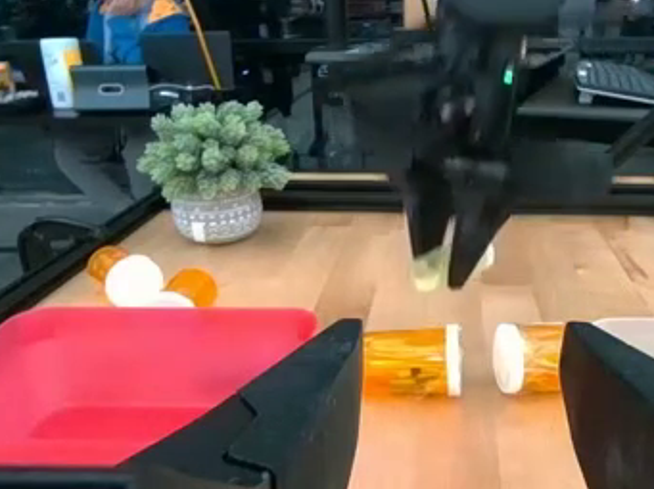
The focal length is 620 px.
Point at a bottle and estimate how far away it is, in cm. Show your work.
Position in the image: (411, 359)
Endpoints: (412, 330), (412, 394)
Apparent size = 394 − 330 = 64 px
Actual size ≈ 4.1 cm
Distance = focal length × actual size / apparent size = 620 × 4.1 / 64 = 39.7 cm
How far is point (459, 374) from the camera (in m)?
0.399
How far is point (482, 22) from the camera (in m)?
0.294
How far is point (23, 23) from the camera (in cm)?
329.0
